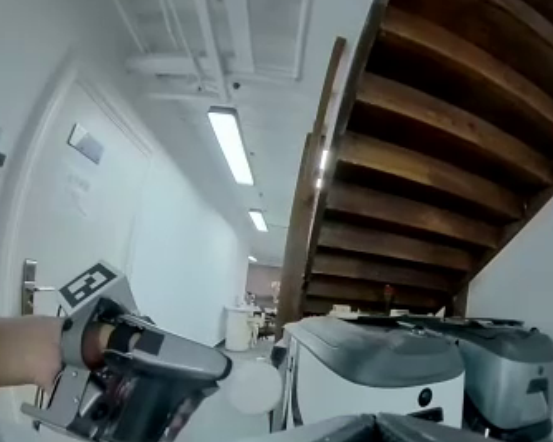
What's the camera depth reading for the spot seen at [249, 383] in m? 0.18 m
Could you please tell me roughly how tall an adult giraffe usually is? An adult giraffe is usually about 4.5 to 5.5 metres tall.
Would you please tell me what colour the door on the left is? The door on the left is white.
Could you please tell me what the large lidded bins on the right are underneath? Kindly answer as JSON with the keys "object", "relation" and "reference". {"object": "large lidded bins", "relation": "under", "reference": "staircase"}
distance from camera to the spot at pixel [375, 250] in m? 1.46 m
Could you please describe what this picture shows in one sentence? The picture shows an indoor corridor with a door on the left, ceiling lights, a wooden staircase seen from below, lidded bins on the right, and a hand at a grey device with a black-and-white square marker near it.
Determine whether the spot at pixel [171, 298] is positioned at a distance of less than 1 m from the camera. no
